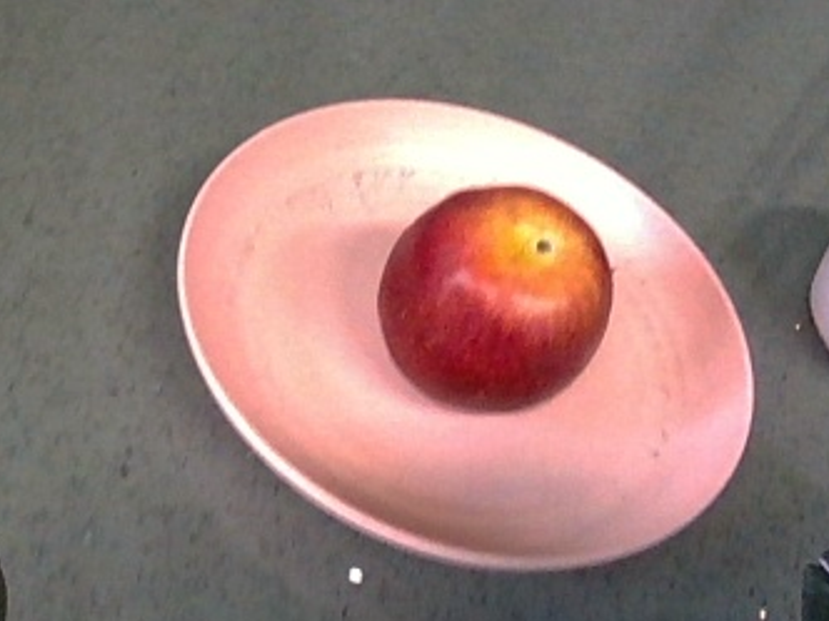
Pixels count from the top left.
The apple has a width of 7.9 centimetres.
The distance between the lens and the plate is 35.8 centimetres.
